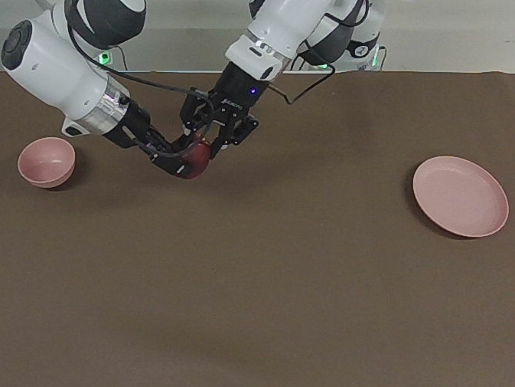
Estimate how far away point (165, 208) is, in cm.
100.1
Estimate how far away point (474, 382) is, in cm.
80.6
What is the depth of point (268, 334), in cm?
84.9
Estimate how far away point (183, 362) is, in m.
0.807
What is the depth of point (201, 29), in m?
1.927
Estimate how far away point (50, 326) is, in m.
0.852
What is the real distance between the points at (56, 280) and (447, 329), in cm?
73.3
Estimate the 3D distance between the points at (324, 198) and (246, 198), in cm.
17.1
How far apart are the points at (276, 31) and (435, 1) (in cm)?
145.5
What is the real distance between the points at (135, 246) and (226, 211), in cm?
20.2
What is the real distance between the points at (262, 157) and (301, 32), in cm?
42.4
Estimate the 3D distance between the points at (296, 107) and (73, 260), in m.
0.640
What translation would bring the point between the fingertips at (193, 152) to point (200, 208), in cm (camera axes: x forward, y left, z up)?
17.8, -1.1, -11.8
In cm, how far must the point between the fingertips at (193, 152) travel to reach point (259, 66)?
21.5
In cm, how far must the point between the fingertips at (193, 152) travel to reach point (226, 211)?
22.3
